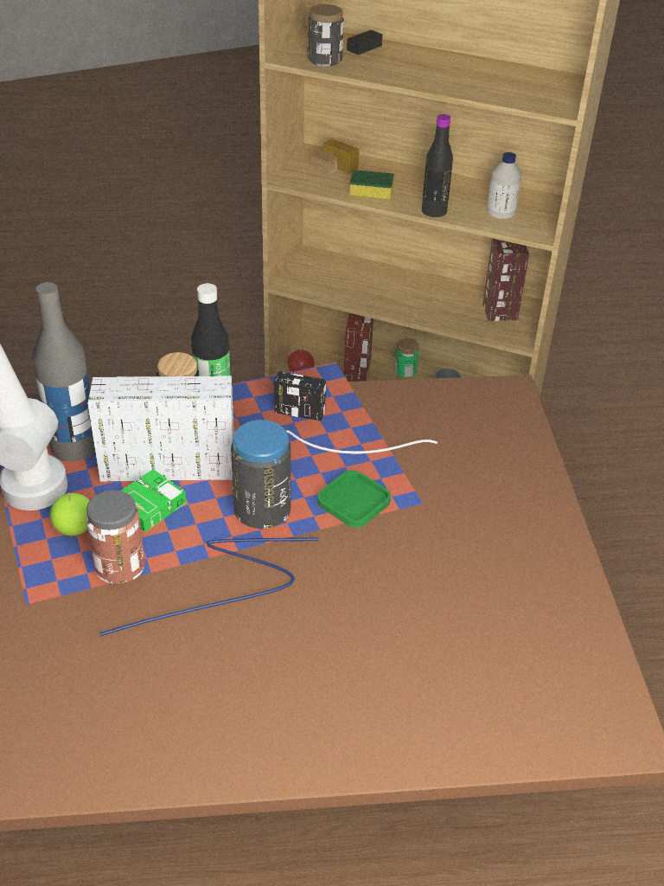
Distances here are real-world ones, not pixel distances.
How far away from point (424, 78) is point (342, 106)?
0.350 metres

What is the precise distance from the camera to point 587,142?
2.409m

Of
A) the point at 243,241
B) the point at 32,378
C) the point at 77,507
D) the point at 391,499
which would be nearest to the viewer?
the point at 77,507

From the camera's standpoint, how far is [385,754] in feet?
4.383

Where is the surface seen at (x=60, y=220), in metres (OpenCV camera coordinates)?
(-0.909, -0.745, 3.619)

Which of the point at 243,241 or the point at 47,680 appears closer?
the point at 47,680

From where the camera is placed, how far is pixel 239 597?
150.9cm

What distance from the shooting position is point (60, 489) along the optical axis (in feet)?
5.368

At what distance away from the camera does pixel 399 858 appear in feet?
6.496

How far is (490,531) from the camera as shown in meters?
1.624

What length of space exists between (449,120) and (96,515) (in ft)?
4.407

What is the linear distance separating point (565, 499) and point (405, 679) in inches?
17.06

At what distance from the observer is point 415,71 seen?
2385 mm

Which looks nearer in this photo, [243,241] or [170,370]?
[170,370]

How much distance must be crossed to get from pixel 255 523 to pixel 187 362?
0.275m

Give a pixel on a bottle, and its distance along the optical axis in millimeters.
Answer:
[62, 379], 1603 millimeters

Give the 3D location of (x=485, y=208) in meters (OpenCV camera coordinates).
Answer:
(0.360, -0.549, 2.538)

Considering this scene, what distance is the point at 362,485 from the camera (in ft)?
5.526
